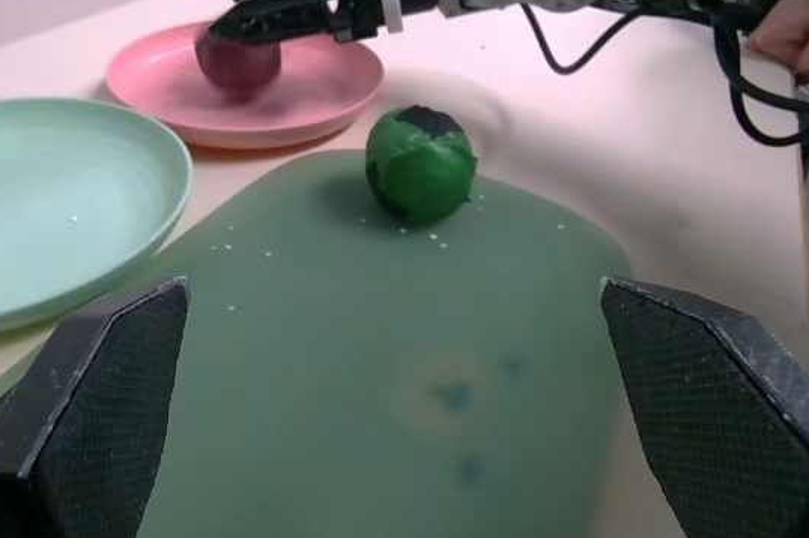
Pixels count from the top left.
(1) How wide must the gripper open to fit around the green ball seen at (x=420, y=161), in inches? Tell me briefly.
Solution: The real width of the green ball seen at (x=420, y=161) is roughly 2.1 in.
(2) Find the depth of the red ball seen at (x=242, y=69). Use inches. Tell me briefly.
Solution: From the viewpoint of this photo, the red ball seen at (x=242, y=69) is 15.4 in away.
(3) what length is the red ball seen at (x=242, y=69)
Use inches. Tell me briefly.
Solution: In real life, the red ball seen at (x=242, y=69) is about 2.1 in long.
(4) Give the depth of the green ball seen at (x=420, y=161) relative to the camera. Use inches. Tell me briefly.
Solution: In this image, the depth of the green ball seen at (x=420, y=161) is roughly 11.1 in.
